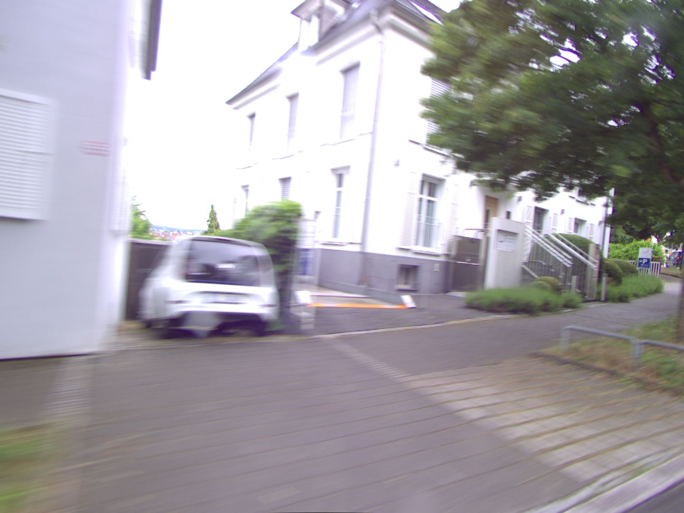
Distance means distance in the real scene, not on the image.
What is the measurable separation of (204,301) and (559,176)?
759 cm

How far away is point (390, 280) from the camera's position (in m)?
12.1

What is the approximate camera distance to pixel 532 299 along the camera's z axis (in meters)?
9.95

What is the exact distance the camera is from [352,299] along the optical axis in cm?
873

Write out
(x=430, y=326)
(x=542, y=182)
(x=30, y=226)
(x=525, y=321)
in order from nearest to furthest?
1. (x=30, y=226)
2. (x=430, y=326)
3. (x=525, y=321)
4. (x=542, y=182)

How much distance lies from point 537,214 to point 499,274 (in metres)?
6.31

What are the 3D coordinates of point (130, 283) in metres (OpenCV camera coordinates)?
(-5.81, 0.70, 11.30)

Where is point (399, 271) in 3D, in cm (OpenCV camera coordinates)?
(170, 43, 1278)

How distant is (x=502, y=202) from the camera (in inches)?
609

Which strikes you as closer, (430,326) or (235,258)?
(235,258)

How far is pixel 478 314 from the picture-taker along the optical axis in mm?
8663

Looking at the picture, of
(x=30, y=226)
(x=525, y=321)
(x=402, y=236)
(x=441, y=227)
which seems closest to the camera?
(x=30, y=226)

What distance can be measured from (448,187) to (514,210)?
393cm

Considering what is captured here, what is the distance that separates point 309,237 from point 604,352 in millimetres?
4391

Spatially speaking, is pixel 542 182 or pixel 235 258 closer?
pixel 235 258

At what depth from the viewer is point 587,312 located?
10353mm

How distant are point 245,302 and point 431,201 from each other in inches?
356

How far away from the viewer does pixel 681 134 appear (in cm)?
630

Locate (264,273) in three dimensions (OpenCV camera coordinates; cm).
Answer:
(-122, 26, 657)

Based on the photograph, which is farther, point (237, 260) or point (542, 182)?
point (542, 182)

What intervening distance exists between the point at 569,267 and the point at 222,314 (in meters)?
12.3

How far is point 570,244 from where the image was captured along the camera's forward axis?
14.1m

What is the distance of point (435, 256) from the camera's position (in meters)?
13.4
